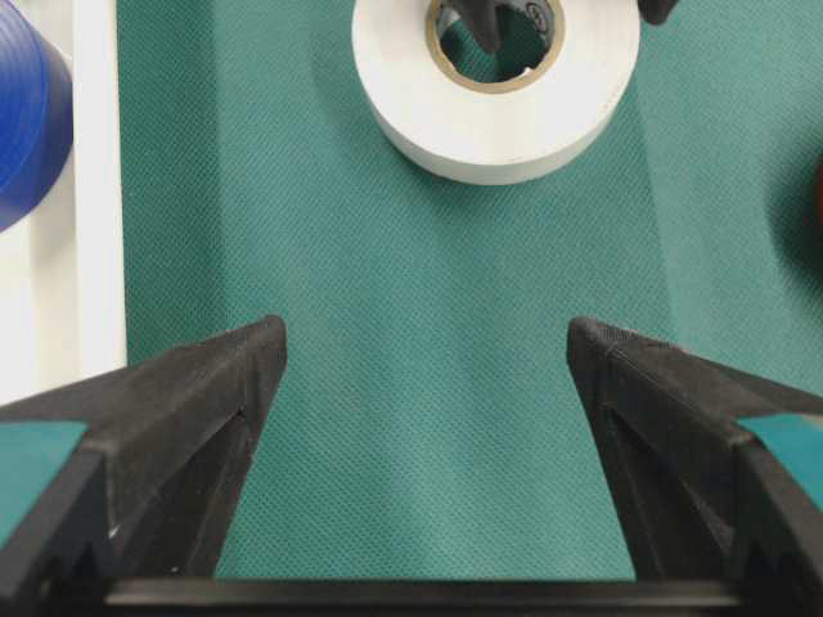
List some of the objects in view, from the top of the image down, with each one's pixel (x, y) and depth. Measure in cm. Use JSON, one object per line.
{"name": "blue tape roll", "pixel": [36, 133], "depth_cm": 21.8}
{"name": "white tray", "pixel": [62, 295], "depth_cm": 23.0}

